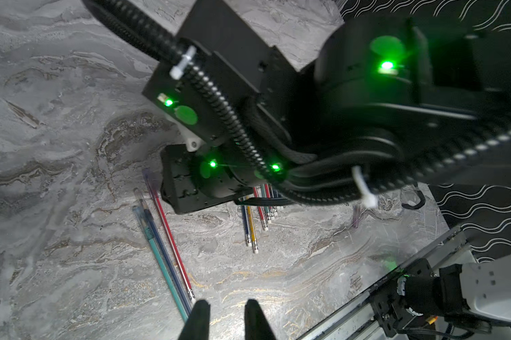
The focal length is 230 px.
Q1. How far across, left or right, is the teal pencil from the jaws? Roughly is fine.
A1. left 13 centimetres

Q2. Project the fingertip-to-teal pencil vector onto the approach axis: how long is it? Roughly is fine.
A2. 21 centimetres

